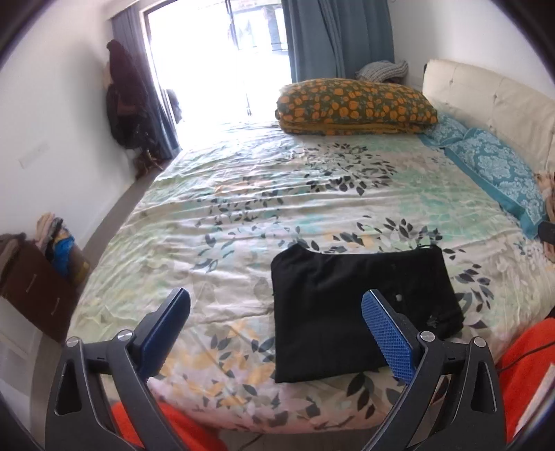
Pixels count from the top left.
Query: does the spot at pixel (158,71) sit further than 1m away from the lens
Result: Yes
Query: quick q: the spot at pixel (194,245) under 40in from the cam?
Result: Yes
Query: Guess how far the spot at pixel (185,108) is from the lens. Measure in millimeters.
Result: Roughly 2721mm.
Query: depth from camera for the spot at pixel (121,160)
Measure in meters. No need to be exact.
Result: 1.95m from the camera.
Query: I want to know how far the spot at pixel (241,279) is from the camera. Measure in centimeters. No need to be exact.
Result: Its depth is about 42cm.
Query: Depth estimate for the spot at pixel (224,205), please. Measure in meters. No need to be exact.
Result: Around 0.62m.
